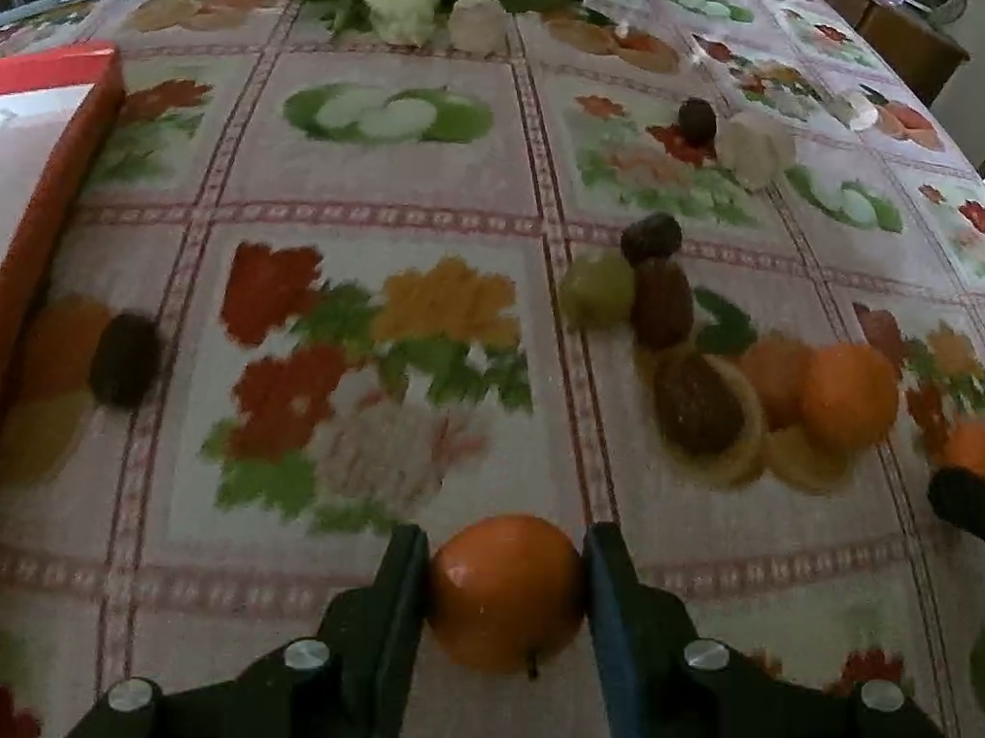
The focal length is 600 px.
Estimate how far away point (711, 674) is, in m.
0.069
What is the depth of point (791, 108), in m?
0.320
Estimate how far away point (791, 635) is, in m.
0.144
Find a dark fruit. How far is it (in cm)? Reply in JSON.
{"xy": [665, 307], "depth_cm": 17.6}
